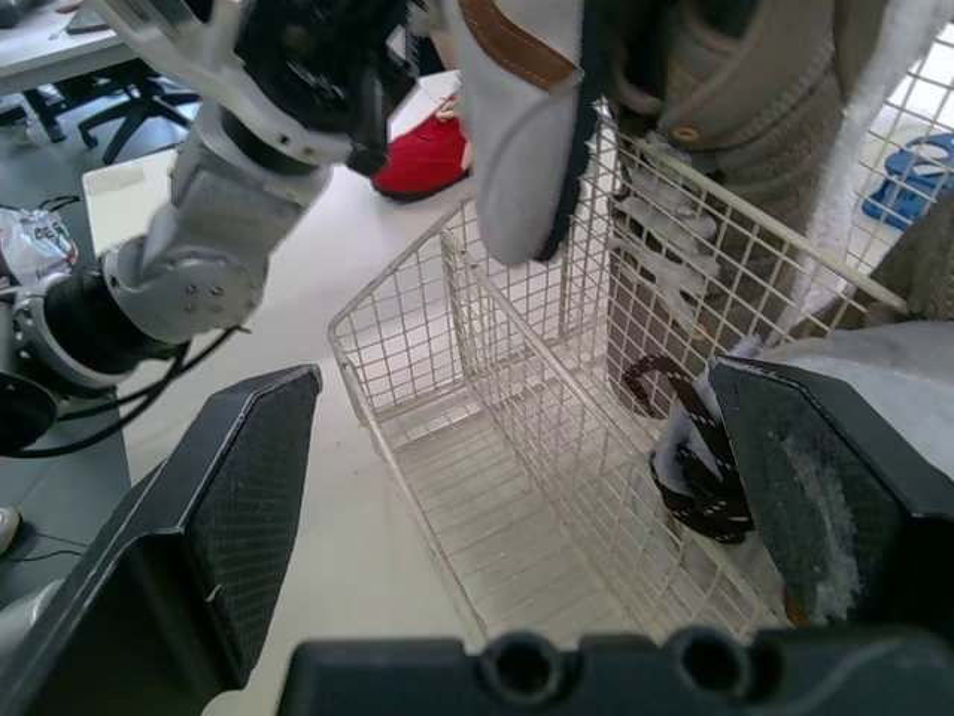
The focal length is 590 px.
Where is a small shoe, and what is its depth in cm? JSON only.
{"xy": [531, 55], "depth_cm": 16.5}
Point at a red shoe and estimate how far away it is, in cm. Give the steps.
Pixel: (428, 163)
Edges: (408, 133), (449, 186)
Span in the image = √((449 - 408)² + (186 - 133)²) = 67 px
Physical span ≈ 6.4 cm
Distance = focal length × physical span / span in the image = 590 × 6.4 / 67 = 56.4 cm
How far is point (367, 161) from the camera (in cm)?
23.3
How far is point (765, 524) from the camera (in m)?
0.085
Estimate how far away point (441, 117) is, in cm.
53.7
